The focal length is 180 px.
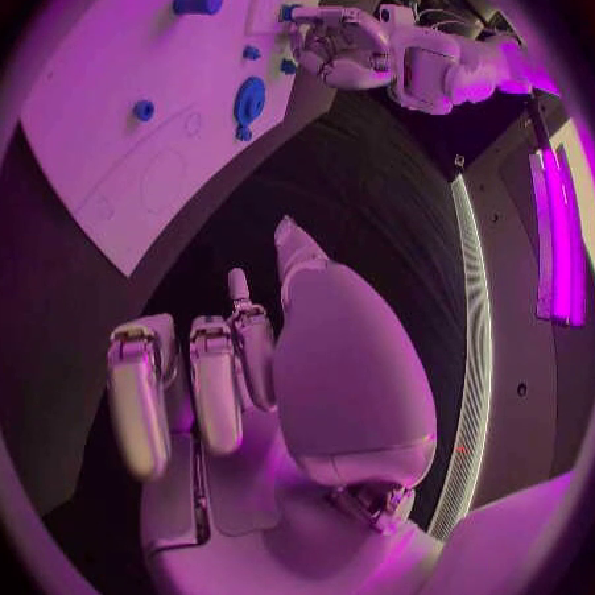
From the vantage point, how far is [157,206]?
161mm

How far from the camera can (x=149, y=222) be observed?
0.525ft

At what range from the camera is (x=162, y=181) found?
0.148m

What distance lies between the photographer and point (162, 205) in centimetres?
16.8

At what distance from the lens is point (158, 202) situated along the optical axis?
6.28 inches

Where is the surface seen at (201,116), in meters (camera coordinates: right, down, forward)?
(-0.108, -0.166, 0.144)

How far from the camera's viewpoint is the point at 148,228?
6.43 inches

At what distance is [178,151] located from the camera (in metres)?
0.145

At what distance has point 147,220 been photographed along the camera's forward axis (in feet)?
0.508

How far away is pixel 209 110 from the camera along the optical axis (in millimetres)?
147
